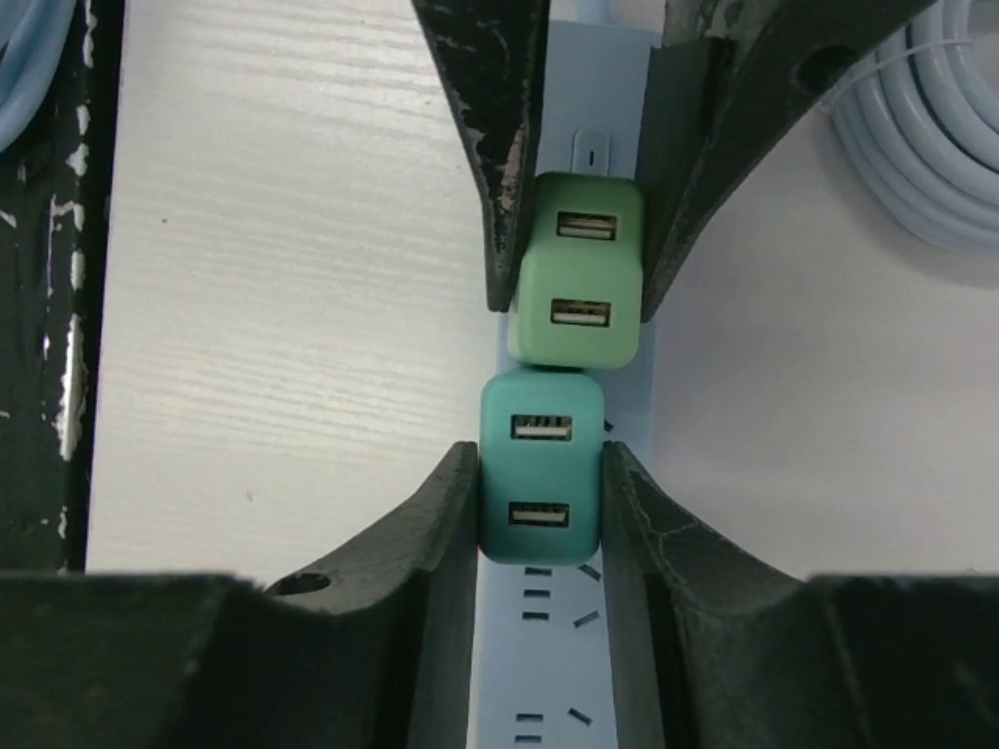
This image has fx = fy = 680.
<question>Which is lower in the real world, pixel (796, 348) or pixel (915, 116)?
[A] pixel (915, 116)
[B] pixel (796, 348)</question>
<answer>B</answer>
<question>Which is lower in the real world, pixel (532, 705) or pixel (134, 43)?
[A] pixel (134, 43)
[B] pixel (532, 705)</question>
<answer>A</answer>
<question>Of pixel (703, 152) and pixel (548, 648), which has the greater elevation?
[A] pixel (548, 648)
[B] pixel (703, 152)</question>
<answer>B</answer>
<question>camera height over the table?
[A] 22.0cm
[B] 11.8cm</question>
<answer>A</answer>
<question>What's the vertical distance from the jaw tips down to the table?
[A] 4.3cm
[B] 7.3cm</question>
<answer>B</answer>
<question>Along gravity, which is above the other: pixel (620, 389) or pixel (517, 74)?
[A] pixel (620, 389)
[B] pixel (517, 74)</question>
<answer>B</answer>
